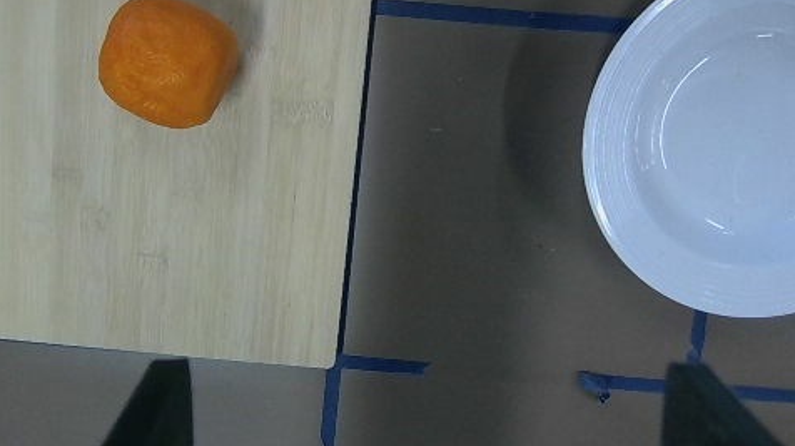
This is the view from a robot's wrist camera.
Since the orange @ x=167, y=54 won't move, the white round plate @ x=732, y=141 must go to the left in the image to meet it.
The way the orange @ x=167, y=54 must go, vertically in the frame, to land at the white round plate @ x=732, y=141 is down.
